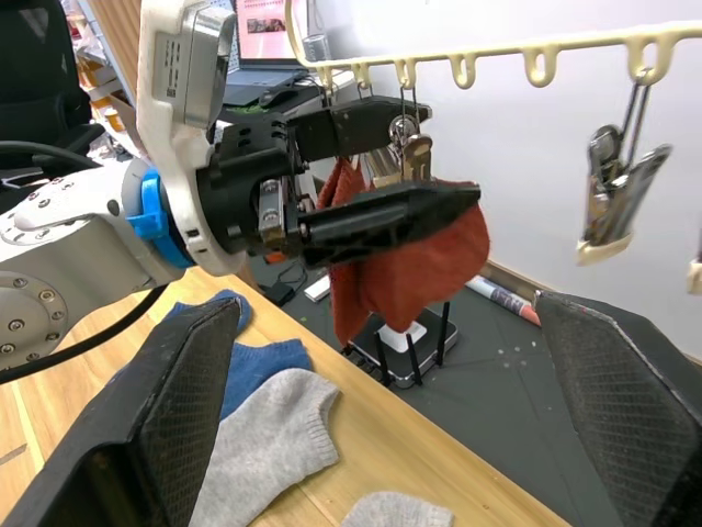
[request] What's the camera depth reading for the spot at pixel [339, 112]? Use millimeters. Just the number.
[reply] 214
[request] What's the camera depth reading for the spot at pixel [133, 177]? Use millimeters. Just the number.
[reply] 187
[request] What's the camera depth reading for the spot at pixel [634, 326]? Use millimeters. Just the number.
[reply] 75
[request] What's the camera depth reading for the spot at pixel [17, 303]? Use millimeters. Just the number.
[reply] 178
